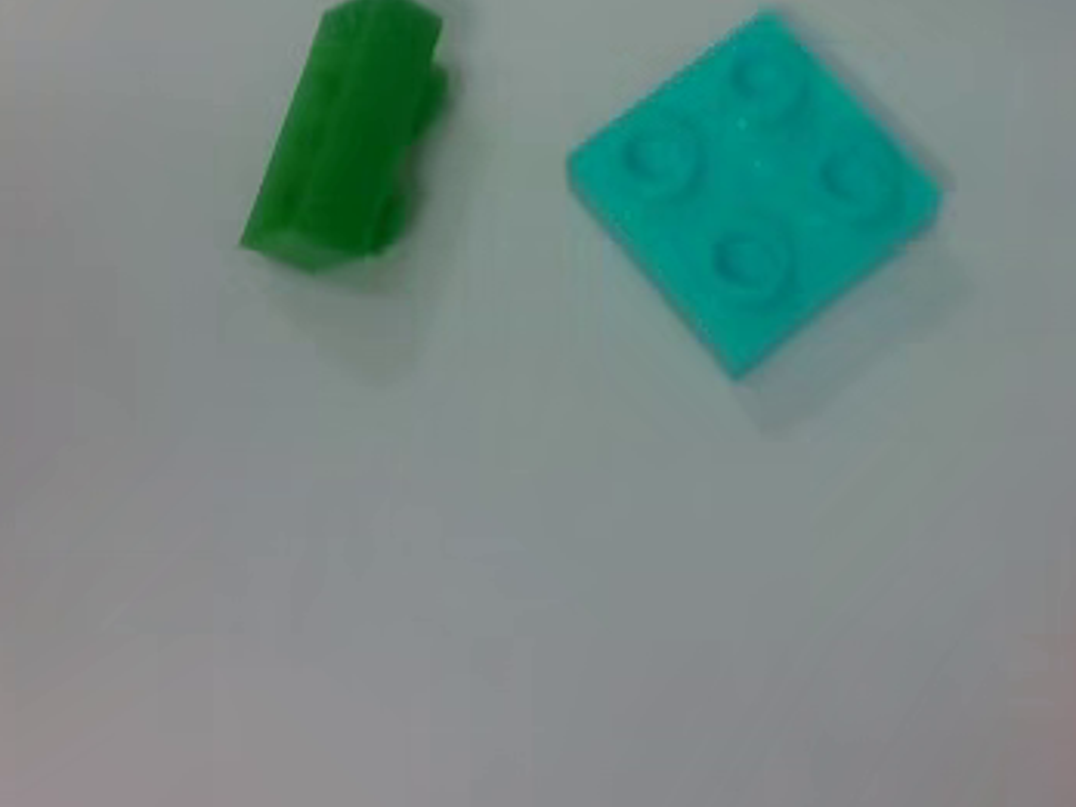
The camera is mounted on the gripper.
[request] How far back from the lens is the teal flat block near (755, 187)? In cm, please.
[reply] Approximately 21.6 centimetres
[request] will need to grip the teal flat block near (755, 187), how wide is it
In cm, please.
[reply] Approximately 3.4 centimetres
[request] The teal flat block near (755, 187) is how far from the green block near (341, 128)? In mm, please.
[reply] Approximately 48 millimetres
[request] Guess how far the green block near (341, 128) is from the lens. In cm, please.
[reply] Approximately 21.4 centimetres
